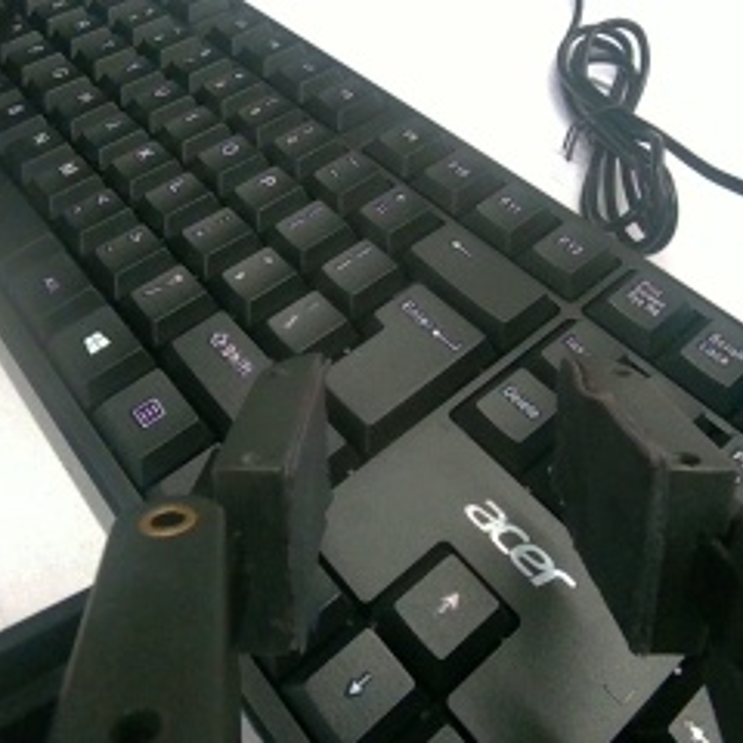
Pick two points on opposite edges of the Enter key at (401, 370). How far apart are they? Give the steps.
True size: about 2.0 cm
Edges: (372, 335), (432, 406)
Apparent size = sqrt((432 - 372)^2 + (406 - 335)^2) = 93 px
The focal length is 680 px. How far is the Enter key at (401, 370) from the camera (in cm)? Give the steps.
Depth = focal length * true size / apparent size = 680 * 2.0 / 93 = 14.6 cm
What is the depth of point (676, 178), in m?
0.209
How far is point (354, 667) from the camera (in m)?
0.108
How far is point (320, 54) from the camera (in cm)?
21.5
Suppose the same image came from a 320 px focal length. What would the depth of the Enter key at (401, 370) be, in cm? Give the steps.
Depth = focal length * true size / apparent size = 320 * 2.0 / 93 = 6.9 cm
